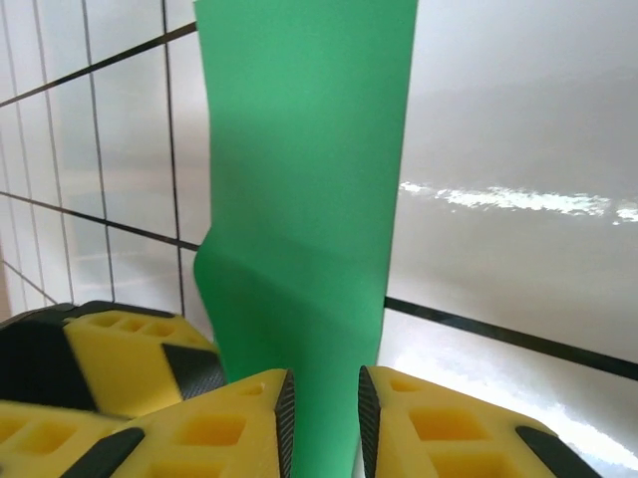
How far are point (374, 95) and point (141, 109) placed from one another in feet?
0.501

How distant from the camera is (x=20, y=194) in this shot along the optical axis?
16.89 inches

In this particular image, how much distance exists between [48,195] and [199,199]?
0.259 metres

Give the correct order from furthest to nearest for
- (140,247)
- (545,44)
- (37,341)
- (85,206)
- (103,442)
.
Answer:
(85,206), (140,247), (37,341), (545,44), (103,442)

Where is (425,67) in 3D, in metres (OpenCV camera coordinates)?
(0.028, -0.047, 0.104)

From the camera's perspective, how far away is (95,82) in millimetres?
250

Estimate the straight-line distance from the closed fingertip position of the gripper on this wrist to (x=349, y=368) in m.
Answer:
0.048

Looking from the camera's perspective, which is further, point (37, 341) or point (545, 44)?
point (37, 341)

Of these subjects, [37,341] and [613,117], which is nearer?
[613,117]

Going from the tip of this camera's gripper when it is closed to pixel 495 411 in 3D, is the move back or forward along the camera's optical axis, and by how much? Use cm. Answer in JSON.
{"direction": "back", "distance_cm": 2.6}

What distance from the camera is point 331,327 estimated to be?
0.141 metres

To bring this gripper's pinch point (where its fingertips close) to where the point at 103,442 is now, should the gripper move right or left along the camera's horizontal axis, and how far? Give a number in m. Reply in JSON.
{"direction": "left", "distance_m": 0.036}

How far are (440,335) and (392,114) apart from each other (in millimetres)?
65

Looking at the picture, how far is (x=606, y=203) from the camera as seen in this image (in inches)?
3.24

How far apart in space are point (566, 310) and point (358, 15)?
0.098m

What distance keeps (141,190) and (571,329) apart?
0.219m

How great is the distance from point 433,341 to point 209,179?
0.120 m

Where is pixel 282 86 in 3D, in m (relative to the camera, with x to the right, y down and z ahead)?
(-0.013, -0.056, 0.140)

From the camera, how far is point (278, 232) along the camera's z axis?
0.501 ft

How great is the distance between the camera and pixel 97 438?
94 mm

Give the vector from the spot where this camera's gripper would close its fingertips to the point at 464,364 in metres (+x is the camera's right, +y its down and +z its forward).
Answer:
(0.039, 0.000, 0.016)

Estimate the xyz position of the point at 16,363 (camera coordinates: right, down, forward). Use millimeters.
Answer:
(-112, 45, 144)

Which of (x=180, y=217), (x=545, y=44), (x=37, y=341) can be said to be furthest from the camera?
(x=180, y=217)

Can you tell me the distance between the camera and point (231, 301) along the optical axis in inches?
7.16

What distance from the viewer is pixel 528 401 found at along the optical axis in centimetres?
9.9

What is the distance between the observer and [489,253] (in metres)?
0.100

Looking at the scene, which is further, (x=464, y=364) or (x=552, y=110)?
(x=464, y=364)
